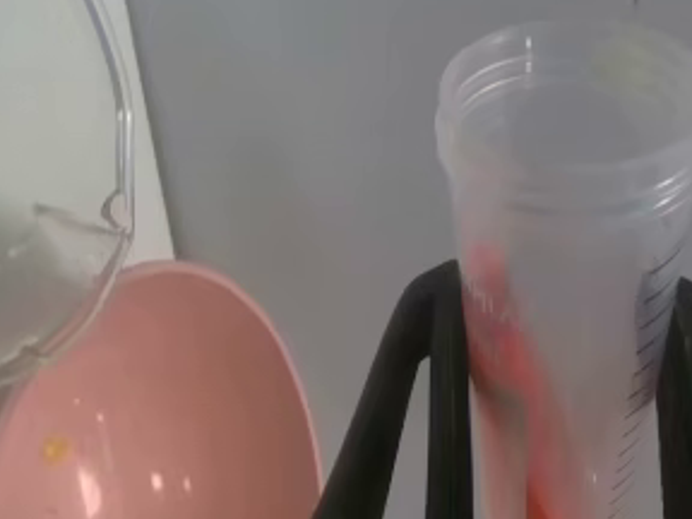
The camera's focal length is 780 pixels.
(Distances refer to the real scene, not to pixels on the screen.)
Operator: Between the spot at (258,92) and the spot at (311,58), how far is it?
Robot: ~0.025 m
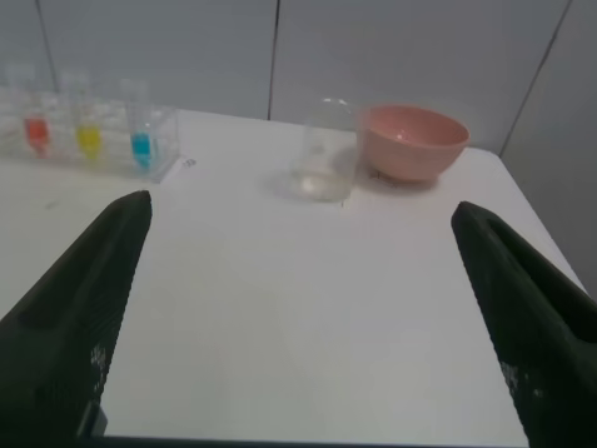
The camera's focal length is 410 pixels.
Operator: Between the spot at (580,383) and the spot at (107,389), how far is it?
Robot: ~0.297 m
